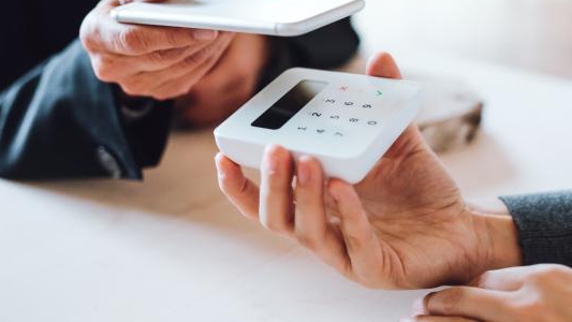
Query: What's the depth of the black display strip @ (289, 104) in this frame, in cm? A rough figure will do.
Result: Roughly 54 cm.
Query: Find the real distance, not the image one, between the white payment terminal @ (323, 119) and the black display strip @ (289, 104). I need it in cm. A rough figure will do.
Result: I'd say 3 cm.
Query: What's the range from the camera to the white payment terminal @ (323, 119), in cm? A rough figure will do.
Result: Around 52 cm.
Query: How long would a straight line from the spot at (331, 174) to the spot at (513, 160) be, in cm? A rough figure will do.
Result: Around 22 cm, point to point.
